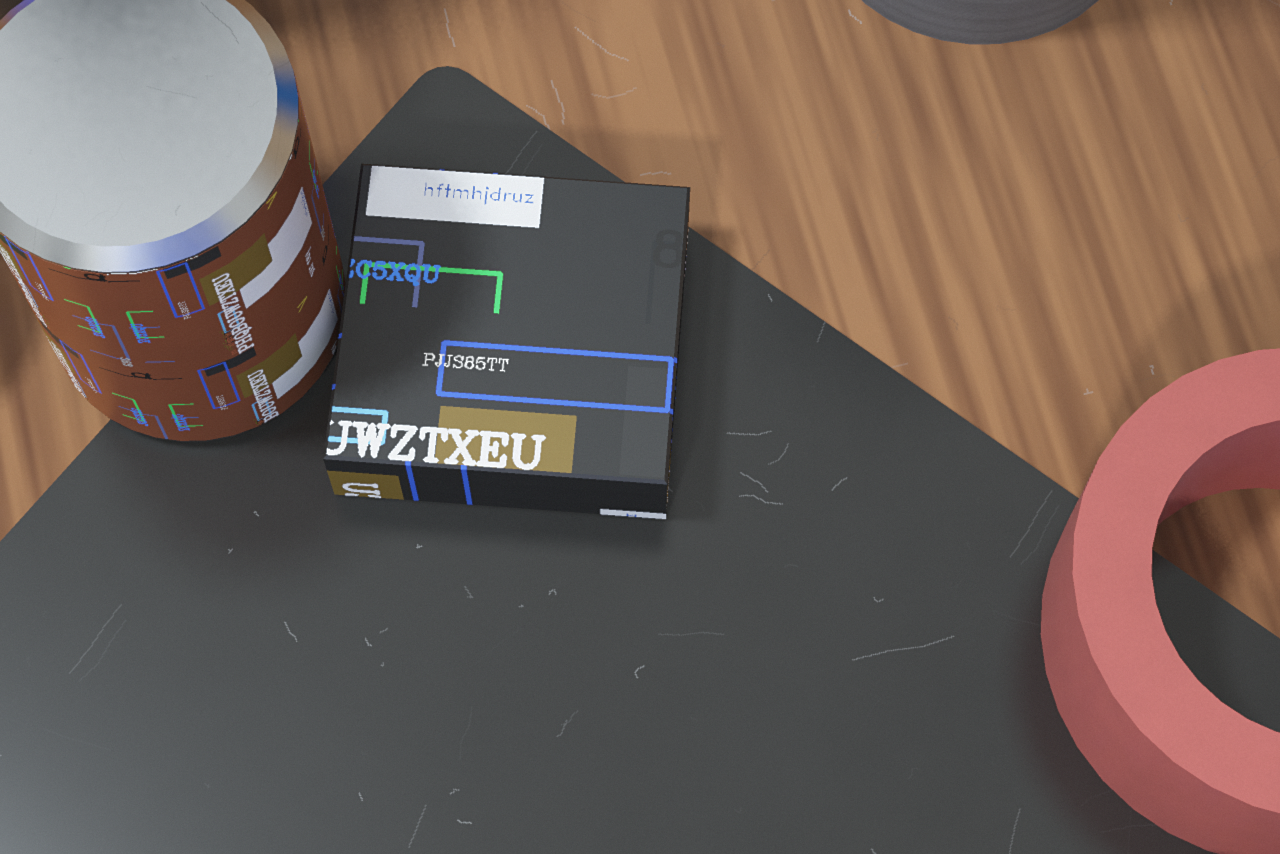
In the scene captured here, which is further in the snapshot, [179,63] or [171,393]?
[171,393]

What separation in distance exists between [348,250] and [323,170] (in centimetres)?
2.4

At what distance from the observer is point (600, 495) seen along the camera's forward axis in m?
0.621

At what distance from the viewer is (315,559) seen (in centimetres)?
63.0

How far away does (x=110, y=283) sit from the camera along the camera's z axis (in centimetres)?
54.7

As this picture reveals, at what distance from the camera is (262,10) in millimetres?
685

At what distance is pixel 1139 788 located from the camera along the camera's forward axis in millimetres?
595

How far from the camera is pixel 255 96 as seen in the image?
21.72 inches

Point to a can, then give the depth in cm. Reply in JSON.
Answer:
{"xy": [167, 210], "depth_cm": 54.2}

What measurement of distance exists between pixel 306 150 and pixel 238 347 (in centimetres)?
5.2

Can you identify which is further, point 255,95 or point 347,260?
point 347,260

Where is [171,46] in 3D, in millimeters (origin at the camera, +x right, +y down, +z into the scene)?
(-101, -82, 556)

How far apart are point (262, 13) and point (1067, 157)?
215 millimetres

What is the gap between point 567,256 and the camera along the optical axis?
2.066 ft

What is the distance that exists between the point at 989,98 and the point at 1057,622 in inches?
5.96

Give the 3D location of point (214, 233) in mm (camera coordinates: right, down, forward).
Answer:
(-89, -41, 543)

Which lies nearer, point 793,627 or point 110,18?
point 110,18

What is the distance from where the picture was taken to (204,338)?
1.906 feet
